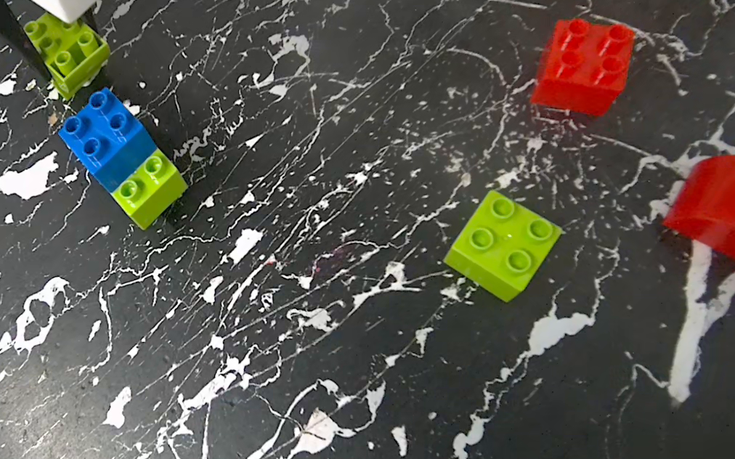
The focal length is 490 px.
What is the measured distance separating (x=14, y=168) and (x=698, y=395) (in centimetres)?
35.1

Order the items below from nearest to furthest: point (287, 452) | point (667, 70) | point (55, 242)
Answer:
point (287, 452) → point (55, 242) → point (667, 70)

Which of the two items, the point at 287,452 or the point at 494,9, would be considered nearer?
the point at 287,452

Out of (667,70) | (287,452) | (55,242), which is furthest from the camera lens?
(667,70)

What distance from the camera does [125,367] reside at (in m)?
0.221

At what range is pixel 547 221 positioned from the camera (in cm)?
23.6

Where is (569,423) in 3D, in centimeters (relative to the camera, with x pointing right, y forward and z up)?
(7.6, 23.0, -7.4)

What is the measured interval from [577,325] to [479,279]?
0.140 feet

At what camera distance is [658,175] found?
270 mm

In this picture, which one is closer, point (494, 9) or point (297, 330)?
point (297, 330)

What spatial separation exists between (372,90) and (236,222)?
10.0 centimetres

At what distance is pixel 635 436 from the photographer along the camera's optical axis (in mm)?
230

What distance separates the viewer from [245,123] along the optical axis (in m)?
0.271

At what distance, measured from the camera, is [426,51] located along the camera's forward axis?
29.0cm

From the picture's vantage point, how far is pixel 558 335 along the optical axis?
9.52 inches

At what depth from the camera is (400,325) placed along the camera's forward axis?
9.38 inches

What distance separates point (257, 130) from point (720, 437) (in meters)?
0.231

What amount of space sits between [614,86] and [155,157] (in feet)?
0.688

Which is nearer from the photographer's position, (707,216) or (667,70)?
(707,216)

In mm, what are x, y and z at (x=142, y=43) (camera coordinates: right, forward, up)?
(-141, 288, 111)

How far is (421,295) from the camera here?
244 millimetres

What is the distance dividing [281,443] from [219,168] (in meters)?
0.137

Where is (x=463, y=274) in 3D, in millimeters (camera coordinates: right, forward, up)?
(40, 248, -20)
